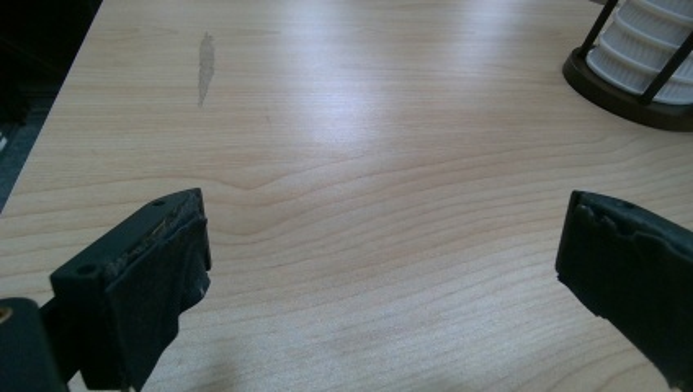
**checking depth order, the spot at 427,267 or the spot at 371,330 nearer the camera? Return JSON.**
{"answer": "spot at 371,330"}

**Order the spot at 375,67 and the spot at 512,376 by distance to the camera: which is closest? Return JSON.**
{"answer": "spot at 512,376"}

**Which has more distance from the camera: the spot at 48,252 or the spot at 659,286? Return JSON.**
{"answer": "spot at 48,252"}

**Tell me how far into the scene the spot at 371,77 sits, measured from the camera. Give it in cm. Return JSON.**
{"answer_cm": 23.7}

